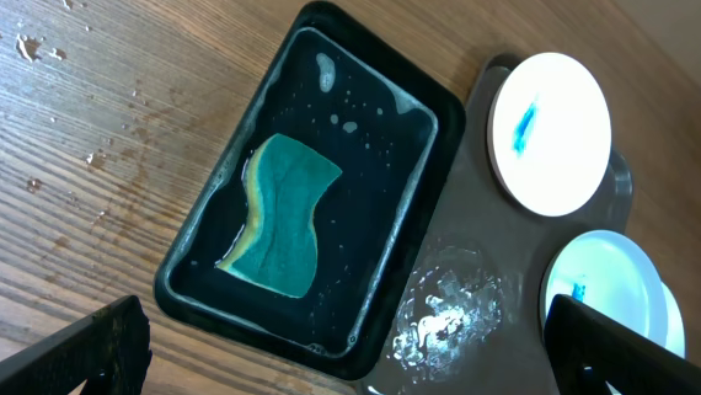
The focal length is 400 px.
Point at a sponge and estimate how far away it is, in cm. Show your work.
Location: (281, 219)
Edge pixels: (260, 286), (304, 144)
Span in pixels = √((304 − 260)² + (286 − 144)²) = 149 px
True span ≈ 12.0 cm
Distance from the camera = focal length × true span ÷ span in pixels = 400 × 12.0 ÷ 149 = 32.2 cm
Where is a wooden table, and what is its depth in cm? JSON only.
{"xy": [38, 44], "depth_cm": 27.4}
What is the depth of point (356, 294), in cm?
35.8
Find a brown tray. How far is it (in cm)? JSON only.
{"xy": [470, 236], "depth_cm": 42.2}
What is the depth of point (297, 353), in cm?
33.2
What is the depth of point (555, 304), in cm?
9.2
